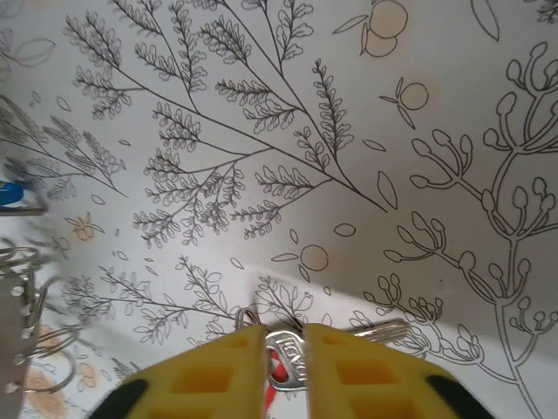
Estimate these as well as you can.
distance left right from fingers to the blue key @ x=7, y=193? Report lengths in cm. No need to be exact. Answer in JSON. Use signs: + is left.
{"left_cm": 11}
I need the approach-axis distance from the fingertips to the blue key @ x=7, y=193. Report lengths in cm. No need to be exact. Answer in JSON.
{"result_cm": 6}
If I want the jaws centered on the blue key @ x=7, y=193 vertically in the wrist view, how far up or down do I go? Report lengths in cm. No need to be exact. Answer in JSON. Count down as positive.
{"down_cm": -2}
